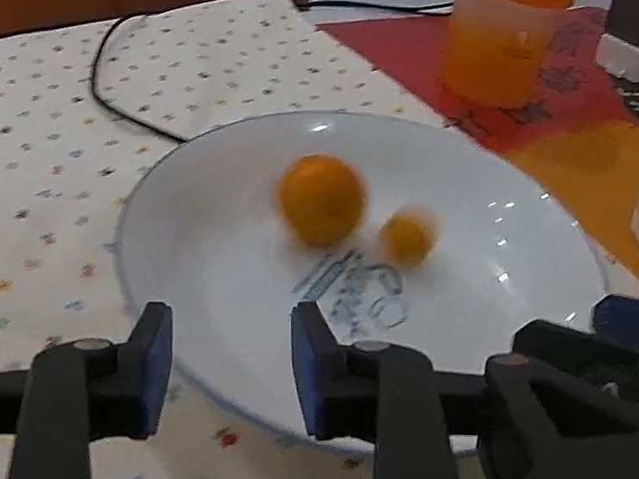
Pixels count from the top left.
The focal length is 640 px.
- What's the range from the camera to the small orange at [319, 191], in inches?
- Its depth is about 11.1 inches.
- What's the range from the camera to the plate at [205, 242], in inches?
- Its depth is about 11.2 inches.
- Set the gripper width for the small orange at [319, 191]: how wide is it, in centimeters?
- It's about 4.1 centimeters across.
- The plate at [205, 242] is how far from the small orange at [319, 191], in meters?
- About 0.055 meters apart.
